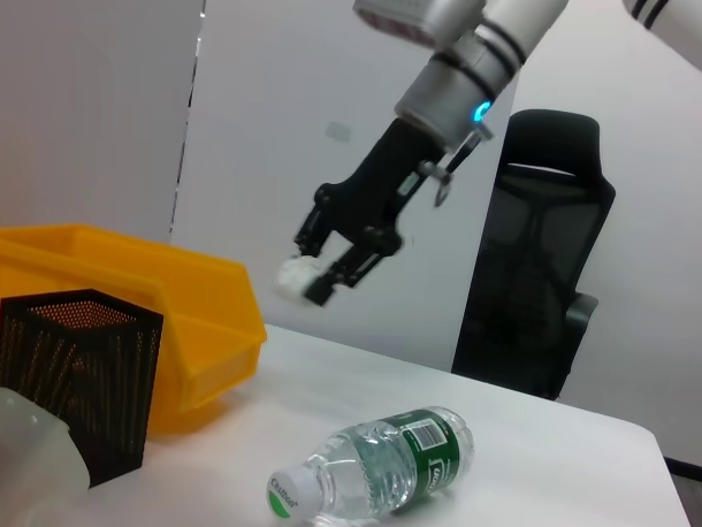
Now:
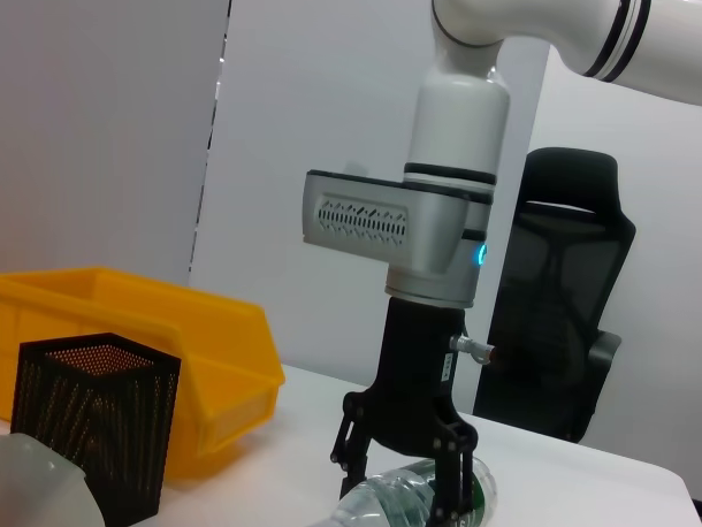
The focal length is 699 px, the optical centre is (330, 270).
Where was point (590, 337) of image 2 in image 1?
[568, 299]
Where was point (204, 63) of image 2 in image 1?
[184, 17]
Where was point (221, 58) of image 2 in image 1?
[202, 13]
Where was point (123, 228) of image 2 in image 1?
[103, 185]
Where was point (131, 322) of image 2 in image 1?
[113, 279]
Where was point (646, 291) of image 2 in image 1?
[623, 254]
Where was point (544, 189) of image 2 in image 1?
[526, 151]
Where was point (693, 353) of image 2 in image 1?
[667, 315]
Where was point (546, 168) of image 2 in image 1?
[528, 130]
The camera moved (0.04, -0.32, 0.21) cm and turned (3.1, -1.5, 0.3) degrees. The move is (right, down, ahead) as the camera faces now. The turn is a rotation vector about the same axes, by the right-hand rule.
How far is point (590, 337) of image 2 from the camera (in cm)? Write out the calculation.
Same point in image 1: (568, 299)
Lens distortion: small
Without the rotation = (568, 299) rotated by (-3.1, 1.5, -0.3) degrees = (590, 336)
Parallax in y = 336 - 337 = -1 px, too small to triangulate
Depth by eye ≈ 219.7 cm
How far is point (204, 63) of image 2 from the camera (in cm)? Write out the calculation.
Same point in image 1: (184, 17)
Lens distortion: small
Without the rotation = (184, 17) rotated by (-3.1, 1.5, -0.3) degrees = (204, 61)
Parallax in y = 61 - 63 = -2 px, too small to triangulate
Depth by eye ≈ 86.7 cm
